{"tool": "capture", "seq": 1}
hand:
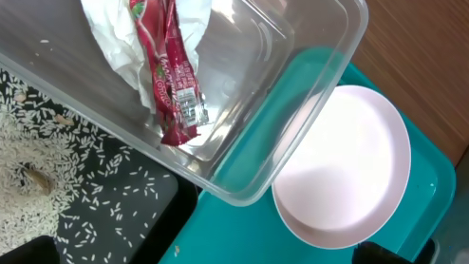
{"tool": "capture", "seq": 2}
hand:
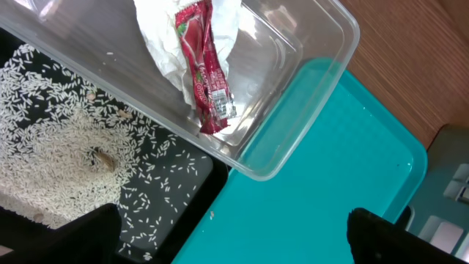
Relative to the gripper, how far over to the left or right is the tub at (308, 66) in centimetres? right 9.6
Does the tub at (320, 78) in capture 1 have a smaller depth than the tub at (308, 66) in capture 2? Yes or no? yes
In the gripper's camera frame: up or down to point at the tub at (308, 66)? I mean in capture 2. up
